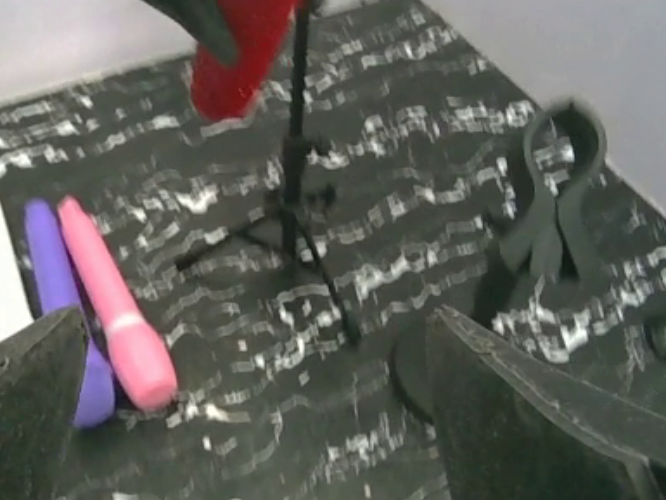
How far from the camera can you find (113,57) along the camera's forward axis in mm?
815

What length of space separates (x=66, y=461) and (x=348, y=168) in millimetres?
397

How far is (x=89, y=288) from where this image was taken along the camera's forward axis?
1.866 ft

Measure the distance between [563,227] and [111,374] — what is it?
34.7 cm

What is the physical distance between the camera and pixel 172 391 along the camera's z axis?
52.1cm

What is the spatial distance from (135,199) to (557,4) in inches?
19.44

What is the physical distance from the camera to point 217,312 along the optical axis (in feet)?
1.958

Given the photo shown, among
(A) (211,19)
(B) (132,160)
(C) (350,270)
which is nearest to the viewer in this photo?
(A) (211,19)

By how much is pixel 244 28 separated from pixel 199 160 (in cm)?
46.5

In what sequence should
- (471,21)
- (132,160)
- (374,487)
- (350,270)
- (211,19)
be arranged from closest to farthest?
(211,19) → (374,487) → (350,270) → (132,160) → (471,21)

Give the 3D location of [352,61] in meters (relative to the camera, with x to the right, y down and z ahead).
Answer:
(0.022, -0.232, 0.838)

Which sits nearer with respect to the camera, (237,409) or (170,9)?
(170,9)

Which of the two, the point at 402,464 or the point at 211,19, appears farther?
the point at 402,464

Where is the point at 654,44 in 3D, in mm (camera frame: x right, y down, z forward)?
(302, -195, 667)

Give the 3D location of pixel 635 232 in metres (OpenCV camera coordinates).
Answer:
(0.296, -0.018, 0.699)

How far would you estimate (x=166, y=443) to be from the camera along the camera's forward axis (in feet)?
1.701

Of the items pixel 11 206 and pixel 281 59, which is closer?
pixel 11 206

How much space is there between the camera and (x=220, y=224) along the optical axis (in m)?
0.660

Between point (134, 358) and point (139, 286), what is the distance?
0.108m

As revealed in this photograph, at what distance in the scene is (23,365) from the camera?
106 millimetres

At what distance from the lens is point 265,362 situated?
57.1cm

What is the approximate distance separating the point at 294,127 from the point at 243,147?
234 mm

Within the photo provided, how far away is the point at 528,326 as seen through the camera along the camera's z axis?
61.8 centimetres
